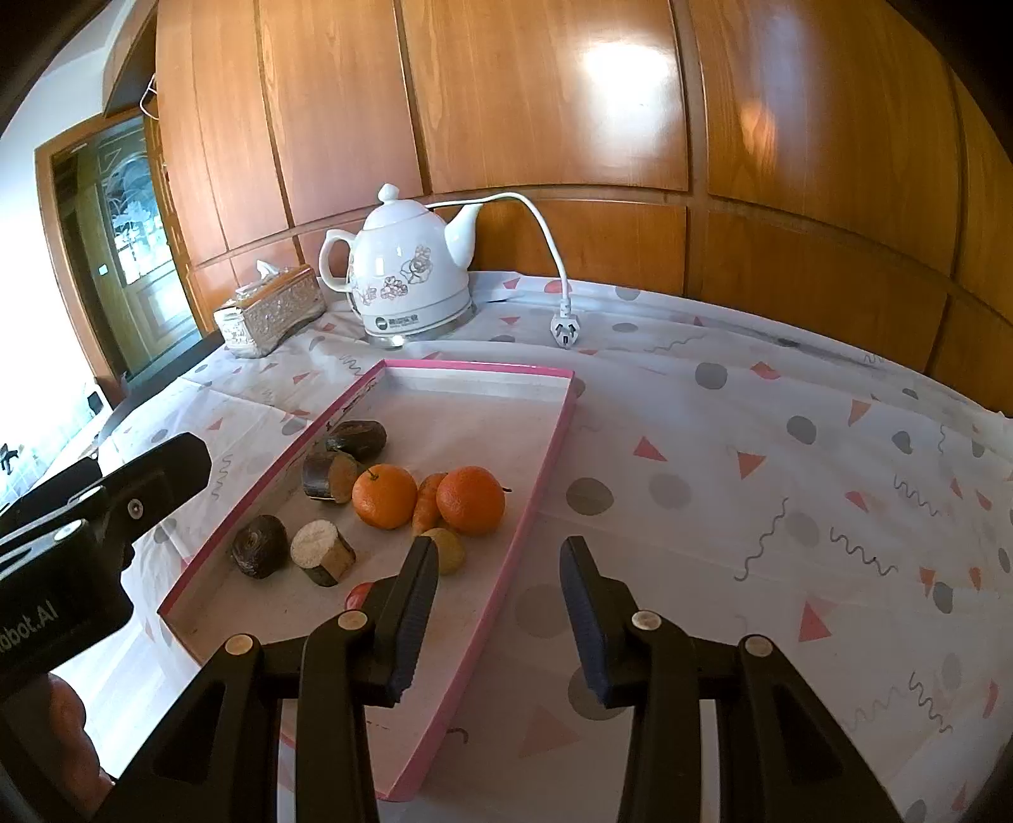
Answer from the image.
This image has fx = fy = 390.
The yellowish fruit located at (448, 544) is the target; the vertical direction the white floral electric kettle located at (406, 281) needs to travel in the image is down.
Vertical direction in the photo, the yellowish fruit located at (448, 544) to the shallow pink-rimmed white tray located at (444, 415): up.
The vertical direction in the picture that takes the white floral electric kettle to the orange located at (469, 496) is down.
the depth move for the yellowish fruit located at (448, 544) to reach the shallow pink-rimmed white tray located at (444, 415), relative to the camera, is farther
